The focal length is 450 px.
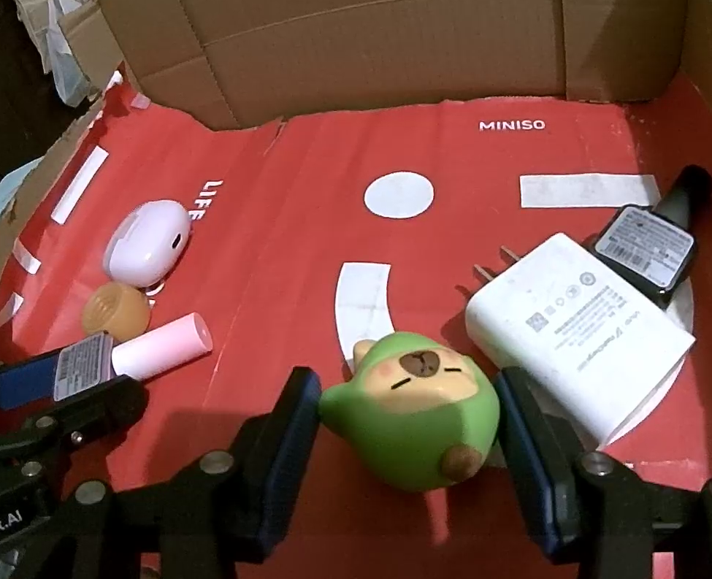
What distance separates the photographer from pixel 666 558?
0.087 m

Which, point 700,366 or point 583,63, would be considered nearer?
point 700,366

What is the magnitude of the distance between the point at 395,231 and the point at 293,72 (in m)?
0.131

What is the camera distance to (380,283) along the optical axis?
0.570ft

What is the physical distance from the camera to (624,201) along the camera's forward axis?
166 mm

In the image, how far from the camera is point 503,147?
0.206 metres

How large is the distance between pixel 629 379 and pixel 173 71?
0.996ft

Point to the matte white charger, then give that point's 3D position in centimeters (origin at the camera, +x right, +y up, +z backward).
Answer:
[579,334], at (6.1, -1.3, -11.2)

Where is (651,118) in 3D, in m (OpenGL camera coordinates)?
(0.154, 0.090, -0.186)

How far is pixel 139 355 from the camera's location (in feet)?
0.542

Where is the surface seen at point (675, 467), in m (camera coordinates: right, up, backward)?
(0.093, -0.055, -0.101)

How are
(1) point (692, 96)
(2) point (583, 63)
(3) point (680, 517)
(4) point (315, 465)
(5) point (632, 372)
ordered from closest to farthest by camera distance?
(3) point (680, 517) < (5) point (632, 372) < (4) point (315, 465) < (1) point (692, 96) < (2) point (583, 63)

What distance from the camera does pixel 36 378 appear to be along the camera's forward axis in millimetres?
161

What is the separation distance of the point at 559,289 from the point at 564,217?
2.54 inches

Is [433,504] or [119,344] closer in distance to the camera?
[433,504]

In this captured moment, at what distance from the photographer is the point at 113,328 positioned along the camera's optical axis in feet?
0.598

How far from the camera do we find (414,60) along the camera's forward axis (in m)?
0.221

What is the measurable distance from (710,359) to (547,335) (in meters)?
0.066
